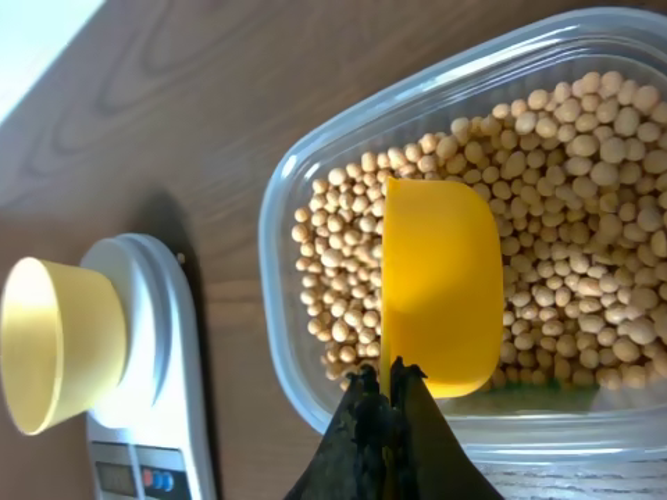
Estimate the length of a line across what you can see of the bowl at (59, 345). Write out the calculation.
Real size: about 10.1 cm
Edges: (62, 264), (62, 421)
Size in pixels = 421 - 264 = 157 px
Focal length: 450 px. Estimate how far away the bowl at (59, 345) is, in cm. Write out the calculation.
Depth = focal length * real size / size in pixels = 450 * 10.1 / 157 = 28.9 cm
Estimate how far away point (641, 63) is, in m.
0.115
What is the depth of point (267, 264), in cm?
18.2
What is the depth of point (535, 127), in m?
0.142
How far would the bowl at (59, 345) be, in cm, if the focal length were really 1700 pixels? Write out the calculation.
Depth = focal length * real size / size in pixels = 1700 * 10.1 / 157 = 109.4 cm
